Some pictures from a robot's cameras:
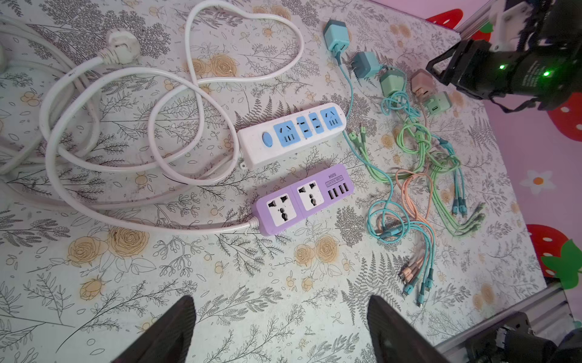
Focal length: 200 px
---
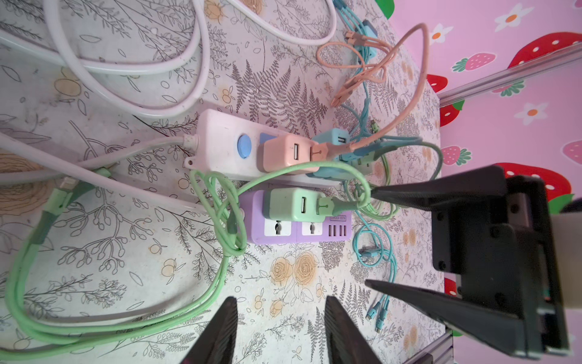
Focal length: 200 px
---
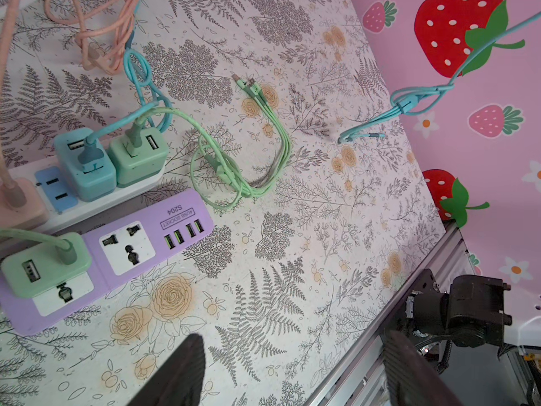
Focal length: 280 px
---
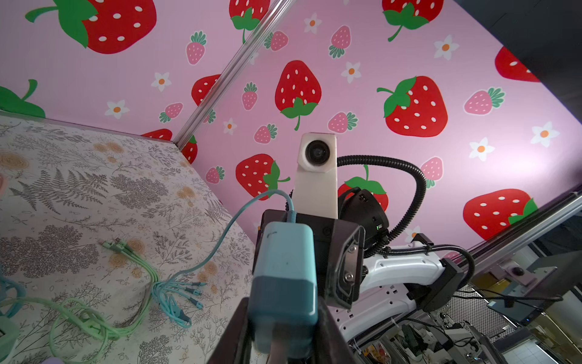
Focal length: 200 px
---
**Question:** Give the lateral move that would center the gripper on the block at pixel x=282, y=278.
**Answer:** 0.1 centimetres to the right.

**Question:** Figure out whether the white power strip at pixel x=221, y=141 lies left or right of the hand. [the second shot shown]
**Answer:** Left.

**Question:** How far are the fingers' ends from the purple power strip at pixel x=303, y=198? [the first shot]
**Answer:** 20.1 centimetres.

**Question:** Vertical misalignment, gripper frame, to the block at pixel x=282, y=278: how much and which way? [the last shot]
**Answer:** 2.2 centimetres up.

